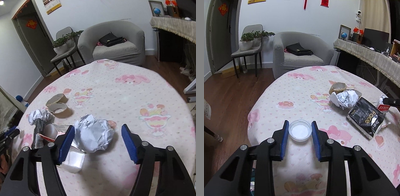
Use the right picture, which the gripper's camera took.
range to the grey armchair at (303, 59): 98 centimeters
direct distance the white plastic lid at (299, 130)–the round table at (301, 93): 11 centimeters
real distance point (263, 61) to the black package at (367, 119): 170 centimeters
the black package at (367, 119) or the white plastic lid at (299, 130) nearer camera: the white plastic lid
camera-to-point (249, 72) distance: 138 centimeters
distance camera to point (263, 61): 147 centimeters
